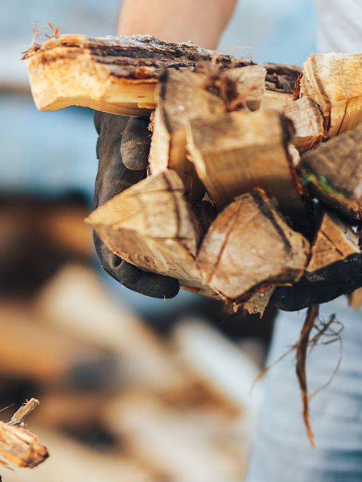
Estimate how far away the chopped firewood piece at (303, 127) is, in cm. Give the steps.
Edges: (294, 100), (312, 148)
Physical size ≈ 4.4 cm
Apparent size = √((312 - 294)² + (148 - 100)²) = 51 px
Focal length ≈ 2330 px
Depth = focal length · physical size / apparent size = 2330 · 4.4 / 51 = 201.0 cm
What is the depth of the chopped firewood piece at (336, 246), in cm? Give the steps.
Edges: (325, 212), (325, 267)
Physical size ≈ 4.6 cm
Apparent size = 267 - 212 = 55 px
Depth = focal length · physical size / apparent size = 2330 · 4.6 / 55 = 194.9 cm
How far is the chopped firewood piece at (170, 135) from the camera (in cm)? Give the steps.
Edges: (167, 68), (193, 202)
Physical size ≈ 11.4 cm
Apparent size = √((193 - 167)² + (202 - 68)²) = 136 px
Depth = focal length · physical size / apparent size = 2330 · 11.4 / 136 = 195.3 cm
